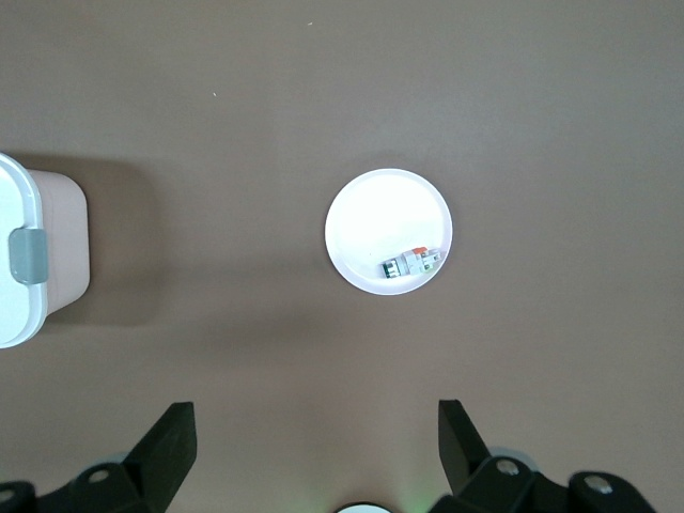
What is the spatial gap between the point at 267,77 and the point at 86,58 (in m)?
0.263

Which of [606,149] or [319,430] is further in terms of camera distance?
[319,430]

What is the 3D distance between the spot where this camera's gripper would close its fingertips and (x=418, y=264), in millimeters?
446

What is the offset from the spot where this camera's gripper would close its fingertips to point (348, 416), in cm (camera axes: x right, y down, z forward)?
(1.8, 19.6, 50.4)

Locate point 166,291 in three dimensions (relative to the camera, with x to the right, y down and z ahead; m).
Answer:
(-0.277, 0.051, 0.640)

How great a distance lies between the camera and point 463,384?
65.4 cm

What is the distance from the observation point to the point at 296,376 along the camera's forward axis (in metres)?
0.658

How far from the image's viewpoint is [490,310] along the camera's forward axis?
634mm

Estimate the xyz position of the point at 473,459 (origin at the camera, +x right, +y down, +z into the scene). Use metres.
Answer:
(0.036, 0.055, 0.113)

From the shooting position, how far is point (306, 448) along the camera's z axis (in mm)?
679

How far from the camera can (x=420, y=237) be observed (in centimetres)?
61.4

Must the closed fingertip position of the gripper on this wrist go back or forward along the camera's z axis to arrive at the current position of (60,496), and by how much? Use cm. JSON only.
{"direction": "back", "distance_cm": 6.1}

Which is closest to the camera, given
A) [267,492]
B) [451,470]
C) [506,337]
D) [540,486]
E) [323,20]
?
[540,486]

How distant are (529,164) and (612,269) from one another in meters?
0.207

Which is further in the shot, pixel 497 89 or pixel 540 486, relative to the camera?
pixel 497 89

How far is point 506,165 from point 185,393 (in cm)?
61.1

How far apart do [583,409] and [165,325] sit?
67.9 centimetres

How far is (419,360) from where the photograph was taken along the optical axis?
0.649m

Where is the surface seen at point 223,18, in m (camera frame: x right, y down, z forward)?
(-0.169, -0.335, 0.574)

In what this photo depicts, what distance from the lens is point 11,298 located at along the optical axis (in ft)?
1.578

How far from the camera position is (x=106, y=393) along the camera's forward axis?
0.671 metres

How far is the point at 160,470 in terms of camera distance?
12.1cm

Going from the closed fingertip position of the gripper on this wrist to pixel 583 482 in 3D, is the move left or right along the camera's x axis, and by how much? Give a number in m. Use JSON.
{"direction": "right", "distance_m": 0.067}

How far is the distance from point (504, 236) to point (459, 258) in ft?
0.245

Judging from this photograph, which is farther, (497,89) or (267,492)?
(267,492)

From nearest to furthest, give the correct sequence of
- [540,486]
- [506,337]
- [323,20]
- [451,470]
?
1. [540,486]
2. [451,470]
3. [323,20]
4. [506,337]

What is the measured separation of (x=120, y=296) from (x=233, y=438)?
293 mm
